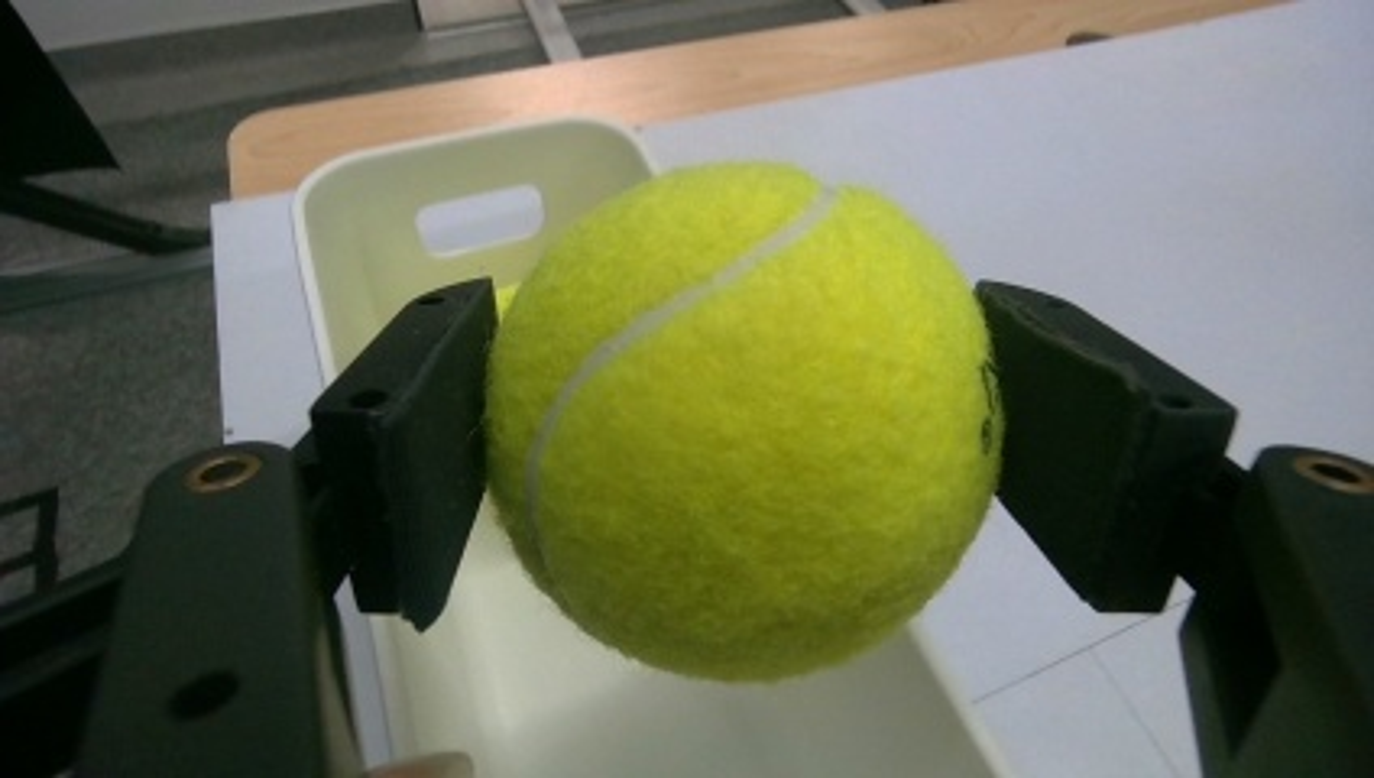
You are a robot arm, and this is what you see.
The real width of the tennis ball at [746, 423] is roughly 0.066 m.
